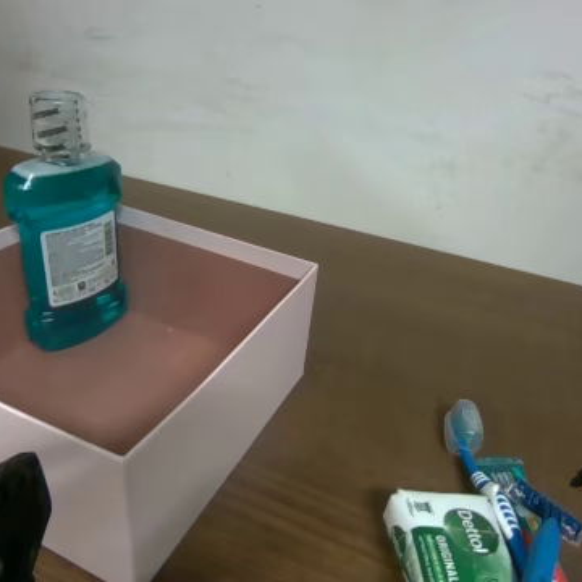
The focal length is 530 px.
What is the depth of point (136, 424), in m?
0.326
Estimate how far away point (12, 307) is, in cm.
35.9
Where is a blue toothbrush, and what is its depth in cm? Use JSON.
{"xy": [463, 425], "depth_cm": 33.0}
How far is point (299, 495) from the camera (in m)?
0.293
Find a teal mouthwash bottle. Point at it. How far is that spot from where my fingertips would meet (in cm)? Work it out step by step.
Where the fingertips would meet: pixel (298, 481), depth: about 9.5 cm
Teal mouthwash bottle: pixel (65, 185), depth: about 32.4 cm
Ahead = object depth - fingertip depth = 32.4 - 9.5 = 22.9 cm
Right of the fingertips: about -14.5 cm
Down from the fingertips: about -9.9 cm
Straight-line distance = sqrt(ahead^2 + right^2 + down^2) = sqrt(22.9^2 + (-14.5)^2 + (-9.9)^2) = 28.9 cm
